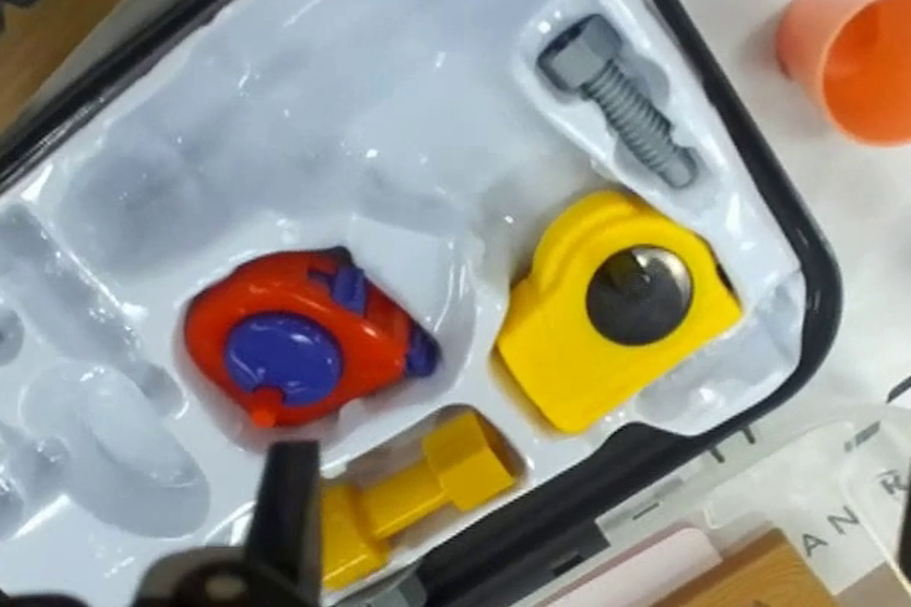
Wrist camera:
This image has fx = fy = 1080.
Does nudging the red-and-blue toy @ (346,365) on its left side, as the camera sees it, move it farther or closer, relative to the yellow tape-measure-like toy @ (579,360)?

Closer.

Measuring horizontal pixel position from the image's left edge, is the yellow tape-measure-like toy @ (579,360) nearer to that edge than the red-and-blue toy @ (346,365)?

No.

